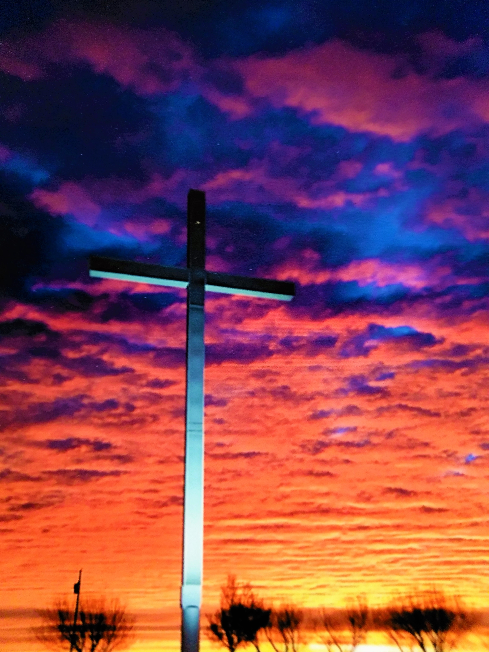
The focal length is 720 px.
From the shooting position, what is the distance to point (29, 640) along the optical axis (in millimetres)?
26859

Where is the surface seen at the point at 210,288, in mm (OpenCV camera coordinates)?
(-402, -439, 8469)

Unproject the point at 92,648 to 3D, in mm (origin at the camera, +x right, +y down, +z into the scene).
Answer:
(-7274, 15490, 34625)

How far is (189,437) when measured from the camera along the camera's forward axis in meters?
7.08

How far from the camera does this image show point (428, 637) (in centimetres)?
3459

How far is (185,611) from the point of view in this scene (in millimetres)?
6500

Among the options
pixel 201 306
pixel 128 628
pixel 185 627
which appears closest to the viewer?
pixel 185 627

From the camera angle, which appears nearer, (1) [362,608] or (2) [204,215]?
(2) [204,215]

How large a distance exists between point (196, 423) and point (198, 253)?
2.22 m

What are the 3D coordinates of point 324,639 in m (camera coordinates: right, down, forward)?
(3.87, 15.17, 34.97)

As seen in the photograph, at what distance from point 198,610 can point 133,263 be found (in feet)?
12.8

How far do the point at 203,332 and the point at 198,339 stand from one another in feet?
0.51

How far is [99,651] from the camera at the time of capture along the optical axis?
33.8 meters

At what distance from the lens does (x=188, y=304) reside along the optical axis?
26.1ft

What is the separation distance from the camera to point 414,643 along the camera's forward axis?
34438mm

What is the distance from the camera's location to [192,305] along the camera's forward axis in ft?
26.1

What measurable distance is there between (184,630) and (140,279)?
3.89m

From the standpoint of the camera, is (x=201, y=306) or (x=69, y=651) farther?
(x=69, y=651)

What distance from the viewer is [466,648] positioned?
33.1 meters

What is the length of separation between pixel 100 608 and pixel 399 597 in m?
14.7

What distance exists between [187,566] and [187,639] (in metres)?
0.63

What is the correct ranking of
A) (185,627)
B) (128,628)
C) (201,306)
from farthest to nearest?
1. (128,628)
2. (201,306)
3. (185,627)

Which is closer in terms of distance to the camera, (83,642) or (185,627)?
(185,627)
